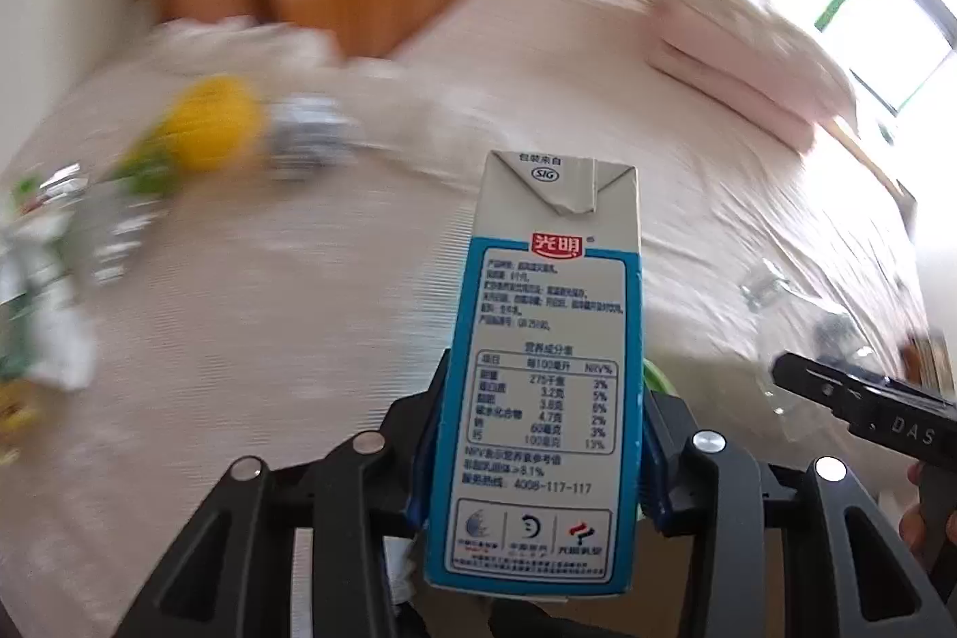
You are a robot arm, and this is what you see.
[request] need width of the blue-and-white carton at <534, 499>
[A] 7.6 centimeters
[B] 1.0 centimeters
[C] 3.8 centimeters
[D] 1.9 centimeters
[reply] C
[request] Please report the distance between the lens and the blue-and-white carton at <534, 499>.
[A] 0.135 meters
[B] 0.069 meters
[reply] B
